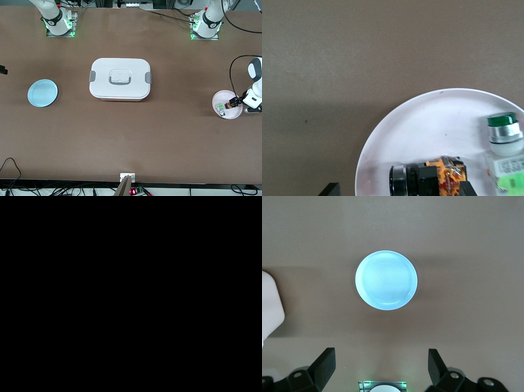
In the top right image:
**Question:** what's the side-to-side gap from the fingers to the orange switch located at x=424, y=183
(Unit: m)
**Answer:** 0.020 m to the right

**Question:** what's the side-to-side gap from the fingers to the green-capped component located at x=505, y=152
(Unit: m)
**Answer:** 0.088 m to the right

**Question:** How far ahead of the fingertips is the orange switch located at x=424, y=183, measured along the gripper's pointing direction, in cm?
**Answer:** 0.7 cm

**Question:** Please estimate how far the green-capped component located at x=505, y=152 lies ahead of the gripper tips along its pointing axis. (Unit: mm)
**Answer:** 7 mm

